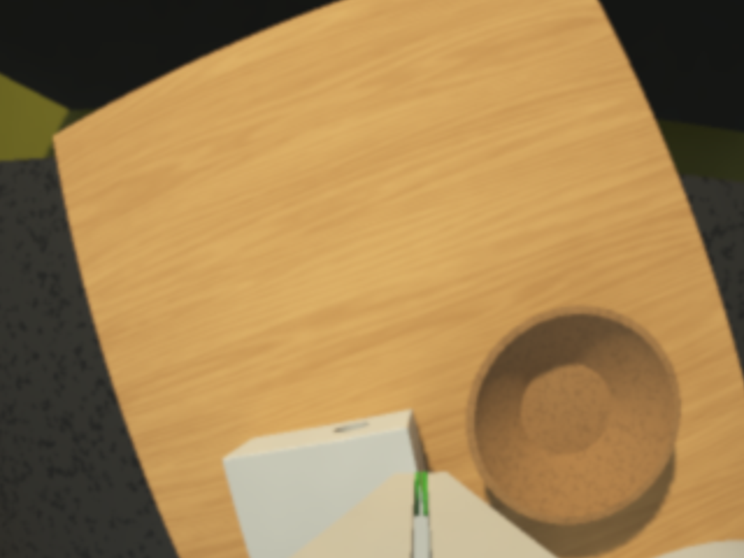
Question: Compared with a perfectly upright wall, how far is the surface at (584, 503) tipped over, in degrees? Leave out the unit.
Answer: 43

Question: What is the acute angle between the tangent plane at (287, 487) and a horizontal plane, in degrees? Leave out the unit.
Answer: 0

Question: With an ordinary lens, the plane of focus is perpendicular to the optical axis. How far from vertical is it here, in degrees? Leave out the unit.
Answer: 82

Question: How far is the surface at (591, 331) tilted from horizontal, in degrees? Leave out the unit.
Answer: 45

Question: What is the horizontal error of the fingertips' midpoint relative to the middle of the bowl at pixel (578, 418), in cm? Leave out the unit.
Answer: 6.0

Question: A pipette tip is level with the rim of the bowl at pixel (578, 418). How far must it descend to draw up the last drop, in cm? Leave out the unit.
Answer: 2.1

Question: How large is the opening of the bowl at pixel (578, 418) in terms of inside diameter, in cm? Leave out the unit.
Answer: 8.4

